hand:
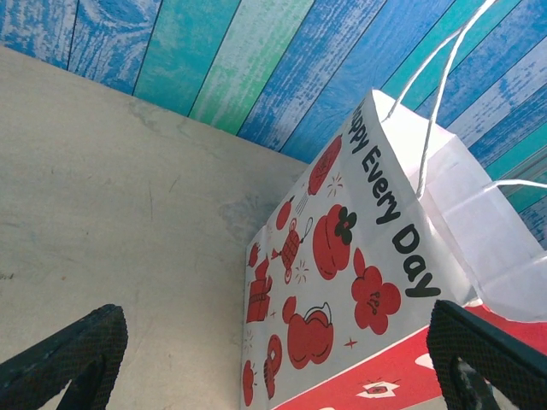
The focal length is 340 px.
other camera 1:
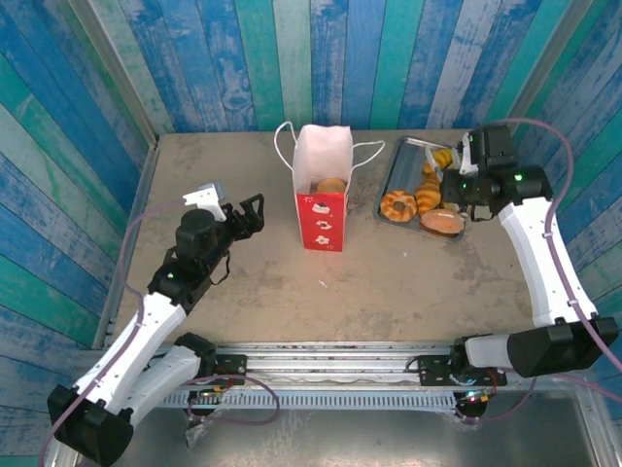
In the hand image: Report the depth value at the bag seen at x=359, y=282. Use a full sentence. The range from the camera to the bag seen at x=359, y=282 is 21.7 cm.
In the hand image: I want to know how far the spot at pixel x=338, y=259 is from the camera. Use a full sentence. The camera sees the spot at pixel x=338, y=259 at a depth of 24.1 cm.
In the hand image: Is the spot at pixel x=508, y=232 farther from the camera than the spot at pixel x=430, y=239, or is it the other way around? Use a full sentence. Of the spot at pixel x=508, y=232 and the spot at pixel x=430, y=239, the more remote from the camera is the spot at pixel x=508, y=232.
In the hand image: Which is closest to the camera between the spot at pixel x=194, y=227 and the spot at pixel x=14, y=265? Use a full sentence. Of the spot at pixel x=194, y=227 and the spot at pixel x=14, y=265, nearest the camera position is the spot at pixel x=14, y=265.
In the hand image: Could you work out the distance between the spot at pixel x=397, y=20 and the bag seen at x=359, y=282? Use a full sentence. The spot at pixel x=397, y=20 and the bag seen at x=359, y=282 sit about 47.0 cm from each other.
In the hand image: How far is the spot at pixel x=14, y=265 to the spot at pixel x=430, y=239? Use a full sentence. The spot at pixel x=14, y=265 and the spot at pixel x=430, y=239 sit about 34.2 cm from each other.
